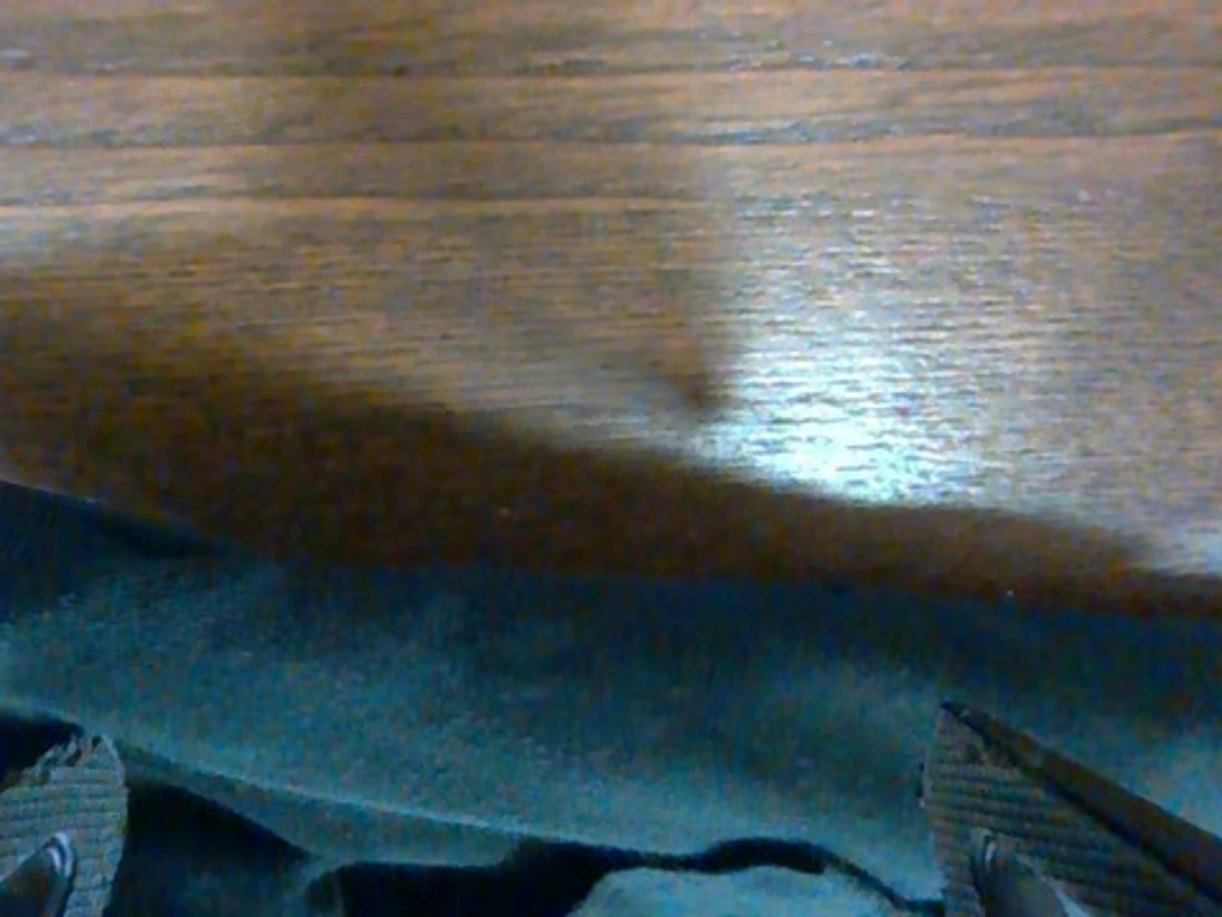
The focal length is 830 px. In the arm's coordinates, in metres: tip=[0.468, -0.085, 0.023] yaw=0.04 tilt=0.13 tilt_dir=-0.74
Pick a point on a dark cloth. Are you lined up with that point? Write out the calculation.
Dark cloth: pixel (421, 739)
Spot straight below the gripper: (507, 603)
Gap right in the image ≈ -0.014 m
Gap up in the image ≈ -0.017 m
Image right, in the arm's axes = (cos(yaw), sin(yaw)) = (cos(0.04), sin(0.04)) = (0.999, 0.040)
Image up, in the arm's axes = (-sin(yaw), cos(yaw)) = (-0.040, 0.999)
Move = gap right × image right + gap up × image up = -0.014 × (0.999, 0.040) + (-0.017) × (-0.040, 0.999) = (-0.013, -0.018) m
Goal = tip + move = (0.468, -0.085) + (-0.013, -0.018) = (0.455, -0.103) m
Distance to move = √((-0.013)² + (-0.018)²) = 0.022 m
Lined up (within 0.02 m)? 0.022 ≥ 0.02, so no
